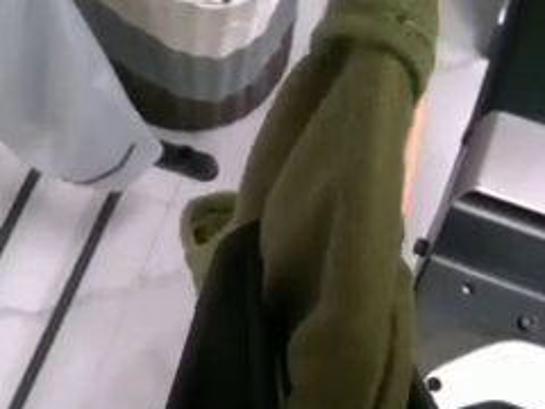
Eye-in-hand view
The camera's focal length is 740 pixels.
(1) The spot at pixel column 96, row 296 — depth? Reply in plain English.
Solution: Close to 112.8 cm.
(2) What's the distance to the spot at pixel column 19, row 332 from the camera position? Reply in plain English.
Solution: Approximately 110.3 cm.
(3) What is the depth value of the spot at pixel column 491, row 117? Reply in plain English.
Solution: Roughly 40.6 cm.
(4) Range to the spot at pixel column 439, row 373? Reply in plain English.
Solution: Depth: 36.5 cm.
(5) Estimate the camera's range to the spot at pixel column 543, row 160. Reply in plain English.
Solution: Roughly 39.3 cm from the viewpoint.
